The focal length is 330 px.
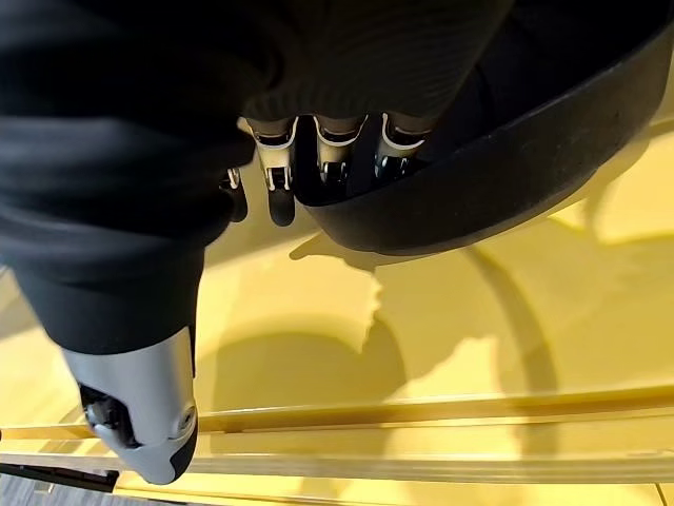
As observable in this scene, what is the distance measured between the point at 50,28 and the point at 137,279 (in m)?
0.037

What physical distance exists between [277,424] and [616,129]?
15.4cm

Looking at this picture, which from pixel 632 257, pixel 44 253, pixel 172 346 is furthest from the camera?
pixel 632 257

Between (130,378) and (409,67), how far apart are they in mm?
85

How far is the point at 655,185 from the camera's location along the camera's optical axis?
0.339 feet

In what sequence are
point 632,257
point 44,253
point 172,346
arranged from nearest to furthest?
point 44,253 < point 172,346 < point 632,257

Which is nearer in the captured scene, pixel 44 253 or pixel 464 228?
pixel 44 253

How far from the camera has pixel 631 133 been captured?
103mm

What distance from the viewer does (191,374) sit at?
7.7 centimetres

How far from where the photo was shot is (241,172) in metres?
0.221

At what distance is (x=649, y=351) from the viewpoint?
0.288 ft

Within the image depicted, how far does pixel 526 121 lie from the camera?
0.294 feet

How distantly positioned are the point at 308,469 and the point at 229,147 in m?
0.117

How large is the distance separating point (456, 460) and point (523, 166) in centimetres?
8.9

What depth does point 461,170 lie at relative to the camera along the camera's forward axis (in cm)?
9.8

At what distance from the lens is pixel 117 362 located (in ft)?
0.219

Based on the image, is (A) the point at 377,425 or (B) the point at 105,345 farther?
(A) the point at 377,425

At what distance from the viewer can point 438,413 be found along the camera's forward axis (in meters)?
0.109

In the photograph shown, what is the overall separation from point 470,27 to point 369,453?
11.9 cm

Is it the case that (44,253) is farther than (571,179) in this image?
No

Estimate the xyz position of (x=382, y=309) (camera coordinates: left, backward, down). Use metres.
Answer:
(-0.025, -0.133, 0.016)

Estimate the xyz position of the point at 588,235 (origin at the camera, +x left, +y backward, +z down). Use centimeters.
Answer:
(-8.6, -10.7, -1.1)

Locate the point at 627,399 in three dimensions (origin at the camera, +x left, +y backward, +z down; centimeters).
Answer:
(-8.1, -8.7, 3.4)
